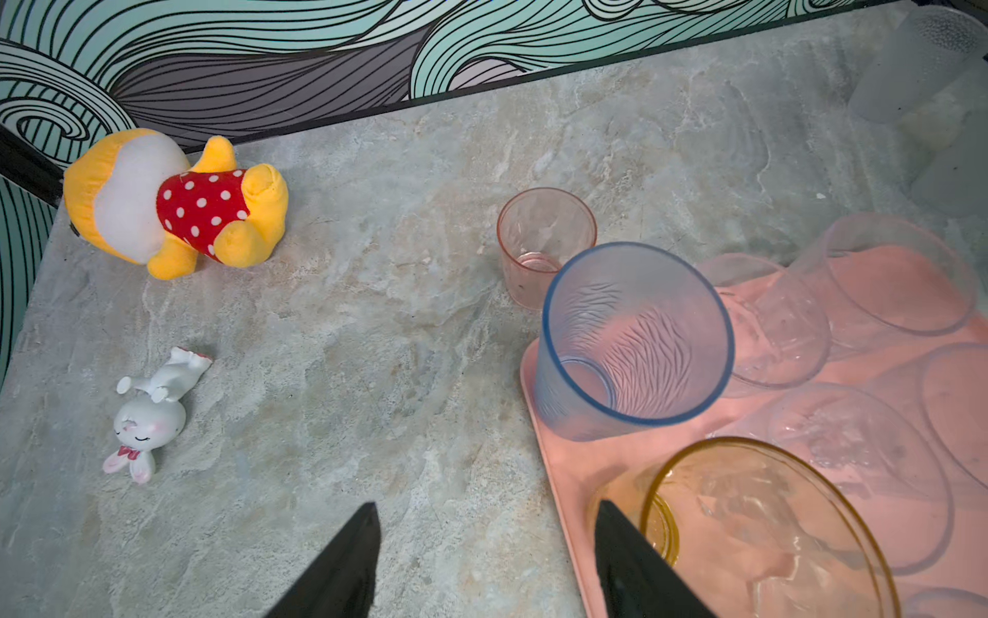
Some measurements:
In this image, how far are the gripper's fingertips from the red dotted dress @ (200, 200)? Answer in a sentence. The red dotted dress @ (200, 200) is located 35.7 centimeters from the end effector's fingertips.
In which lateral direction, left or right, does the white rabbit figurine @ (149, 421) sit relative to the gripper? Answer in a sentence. Relative to the end effector, the white rabbit figurine @ (149, 421) falls on the left.
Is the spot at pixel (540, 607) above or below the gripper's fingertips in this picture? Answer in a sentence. The spot at pixel (540, 607) appears below the gripper's fingertips in the picture.
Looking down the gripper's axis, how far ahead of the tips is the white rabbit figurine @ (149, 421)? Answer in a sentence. Along where the gripper points, the separation between its tips and the white rabbit figurine @ (149, 421) is 14.2 centimeters.
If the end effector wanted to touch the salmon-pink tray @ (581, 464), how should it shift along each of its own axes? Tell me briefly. It's 7.4 centimeters right, 12.3 centimeters down and 12.6 centimeters forward.
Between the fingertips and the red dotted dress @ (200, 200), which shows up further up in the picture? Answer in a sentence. The red dotted dress @ (200, 200) is further up in the picture.
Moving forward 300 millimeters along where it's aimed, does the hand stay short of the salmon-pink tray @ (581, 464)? nope
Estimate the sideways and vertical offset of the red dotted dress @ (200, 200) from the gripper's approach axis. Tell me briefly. Go 24.6 centimeters left and 3.7 centimeters up.
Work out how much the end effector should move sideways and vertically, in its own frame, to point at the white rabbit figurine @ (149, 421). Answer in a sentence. It's 25.1 centimeters left and 9.4 centimeters down in the gripper's frame.
